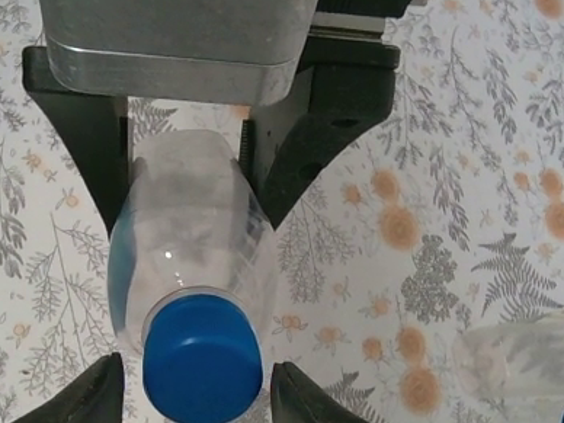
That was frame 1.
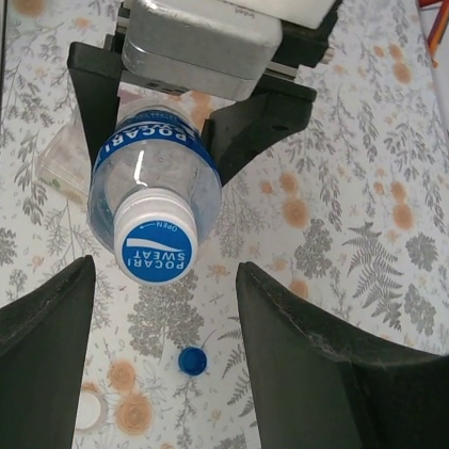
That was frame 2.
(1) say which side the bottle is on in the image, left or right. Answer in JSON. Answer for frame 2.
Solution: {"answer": "left"}
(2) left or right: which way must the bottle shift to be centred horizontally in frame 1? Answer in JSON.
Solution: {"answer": "right"}
